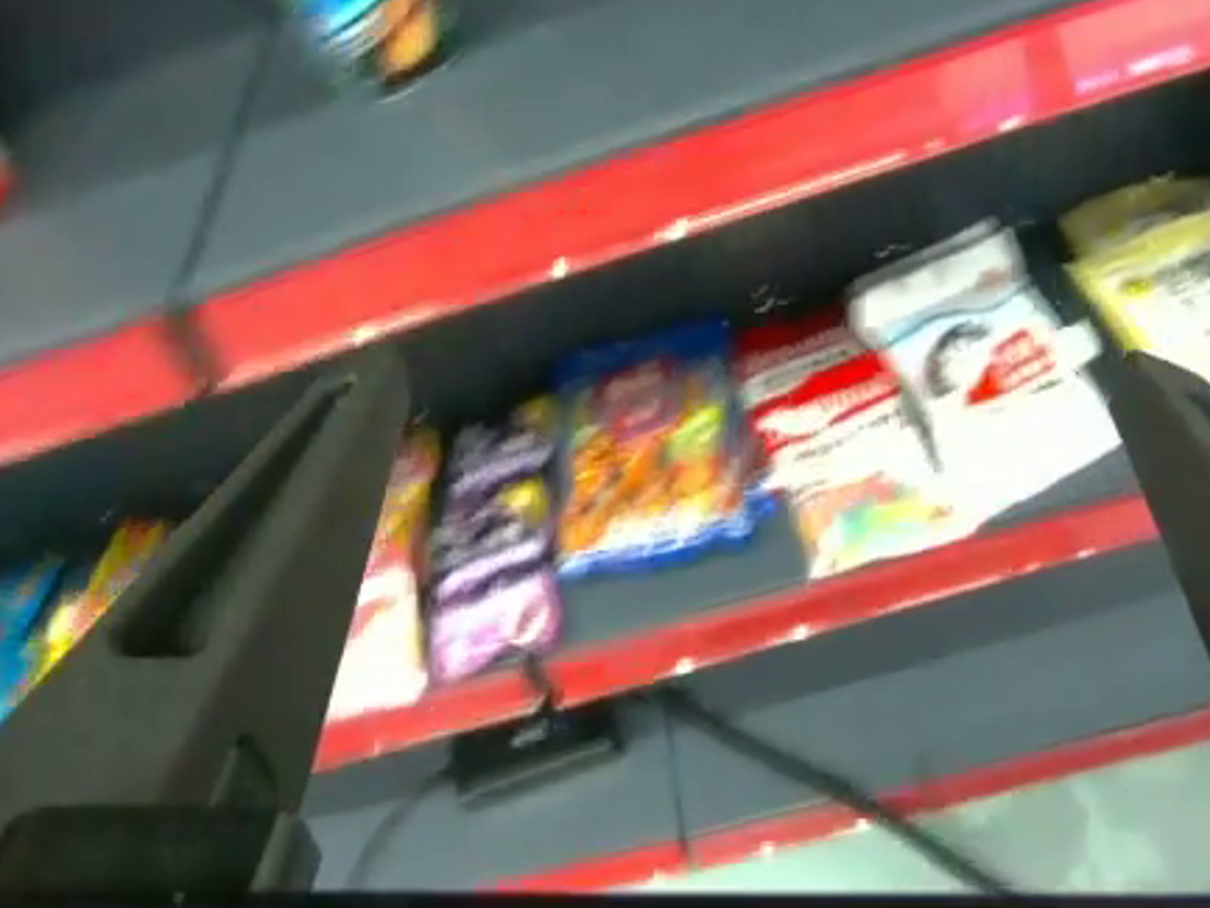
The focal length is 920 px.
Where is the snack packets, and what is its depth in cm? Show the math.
Pixel: (641, 448)
Edges: (564, 463), (752, 432)
Span in pixels = √((752 - 564)² + (463 - 432)²) = 191 px
Actual span ≈ 16.2 cm
Depth = focal length × actual span / span in pixels = 920 × 16.2 / 191 = 78.0 cm
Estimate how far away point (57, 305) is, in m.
0.449
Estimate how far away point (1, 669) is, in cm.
87.9
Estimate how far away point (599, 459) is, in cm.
78.1
